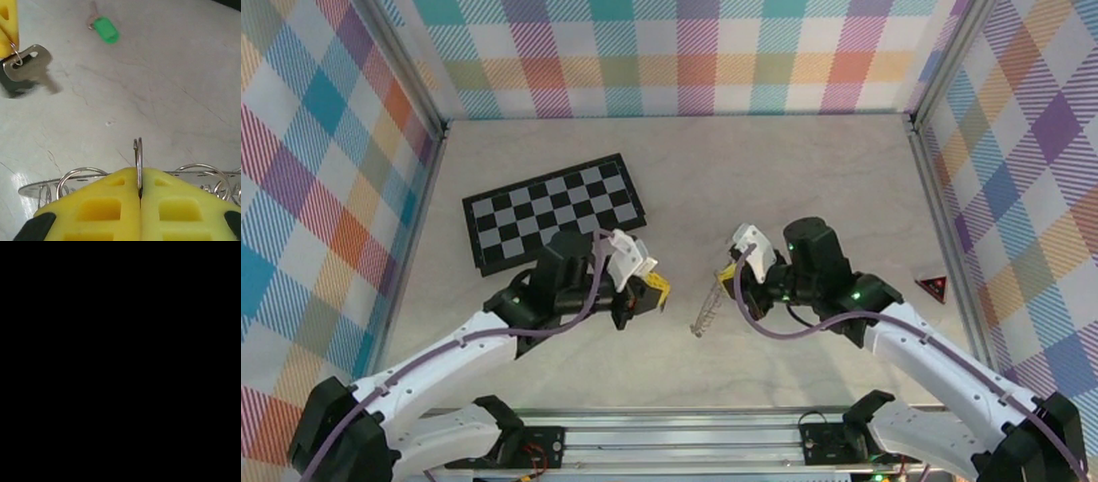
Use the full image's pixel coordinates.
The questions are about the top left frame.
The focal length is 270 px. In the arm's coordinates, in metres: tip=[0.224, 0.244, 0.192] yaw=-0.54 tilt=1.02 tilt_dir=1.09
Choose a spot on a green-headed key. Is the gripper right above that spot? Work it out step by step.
Green-headed key: at (104, 29)
Going straight down, the gripper lands at: (159, 224)
Error right in the picture: about -0.060 m
Error up in the picture: about 0.232 m
Picture right, in the arm's axes = (cos(yaw), sin(yaw)) = (cos(-0.54), sin(-0.54)) = (0.858, -0.514)
Picture up, in the arm's axes = (-sin(yaw), cos(yaw)) = (0.514, 0.858)
Move = error right * picture right + error up * picture up = -0.060 * (0.858, -0.514) + 0.232 * (0.514, 0.858) = (0.068, 0.230) m
New position = tip + move = (0.224, 0.244) + (0.068, 0.230) = (0.292, 0.474) m
Length of the move = sqrt(0.068^2 + 0.230^2) = 0.240 m
Lined up (within 0.02 m)? 0.240 >= 0.02, so no
